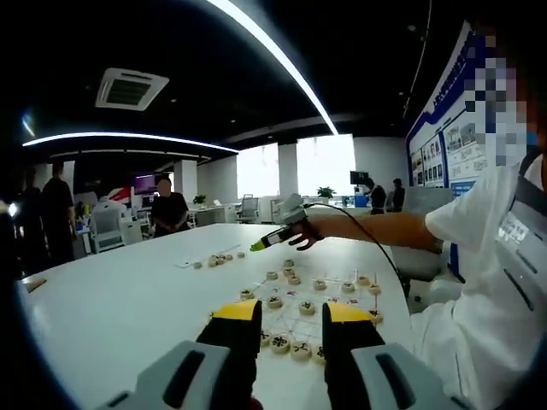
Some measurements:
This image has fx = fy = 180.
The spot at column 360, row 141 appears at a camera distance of 432.9 cm.
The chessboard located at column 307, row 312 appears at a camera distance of 27.2 cm.
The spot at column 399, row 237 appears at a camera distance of 39.1 cm.
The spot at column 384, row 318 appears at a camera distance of 23.4 cm.
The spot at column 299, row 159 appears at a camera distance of 504.4 cm.
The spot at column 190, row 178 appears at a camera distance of 586.5 cm.
